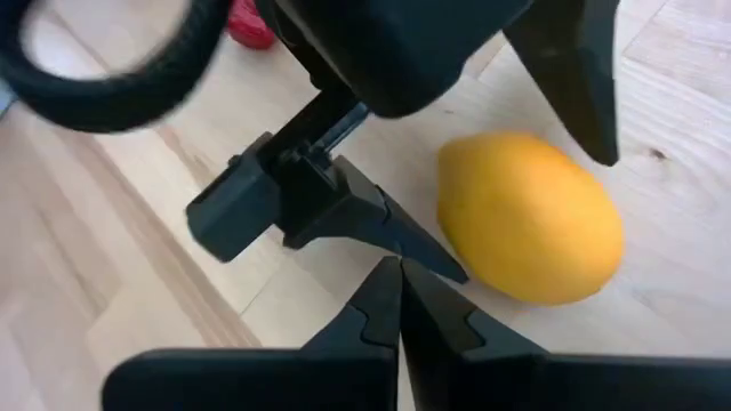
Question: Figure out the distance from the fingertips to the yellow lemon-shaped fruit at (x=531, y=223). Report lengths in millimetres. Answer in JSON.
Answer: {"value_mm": 51}

